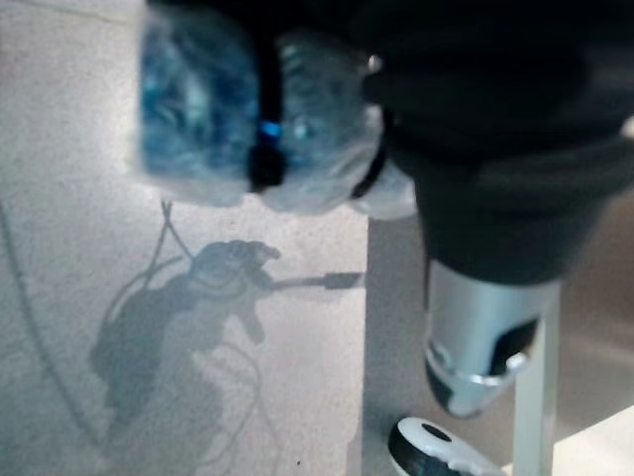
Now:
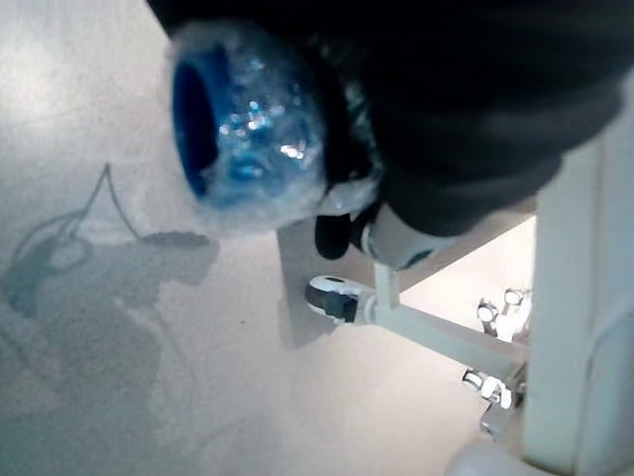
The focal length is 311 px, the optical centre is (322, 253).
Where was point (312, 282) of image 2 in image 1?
[402, 426]
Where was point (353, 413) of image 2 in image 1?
out of view
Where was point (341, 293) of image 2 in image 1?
[450, 465]
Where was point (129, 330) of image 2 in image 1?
[157, 447]
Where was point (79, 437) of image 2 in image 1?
out of view
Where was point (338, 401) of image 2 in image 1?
out of view
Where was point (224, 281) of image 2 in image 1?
[289, 400]
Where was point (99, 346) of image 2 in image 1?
[116, 462]
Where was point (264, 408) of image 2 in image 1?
out of view
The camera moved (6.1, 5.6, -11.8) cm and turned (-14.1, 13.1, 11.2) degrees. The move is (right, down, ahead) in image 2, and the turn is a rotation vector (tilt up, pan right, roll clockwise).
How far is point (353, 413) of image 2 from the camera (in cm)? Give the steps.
In image 1: out of view, so can't triangulate
Depth by eye ≈ 81.8 cm
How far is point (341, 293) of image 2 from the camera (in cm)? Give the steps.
In image 1: (450, 465)
Lens distortion: small
With the camera's turn undone = (450, 465) rotated by (14.1, -13.1, -11.2) degrees = (388, 341)
Shift in y = 341 - 293 = 48 px
Pixels from centre = 341 - 253 = 88 px
Depth = (focal length · move down - pixels from centre · move ahead) / shift = (311 · 5.6 - 88 · (-11.8)) / 48 = (1741.6 - (-1038.4)) / 48 = 2780 / 48 = 57.9 cm
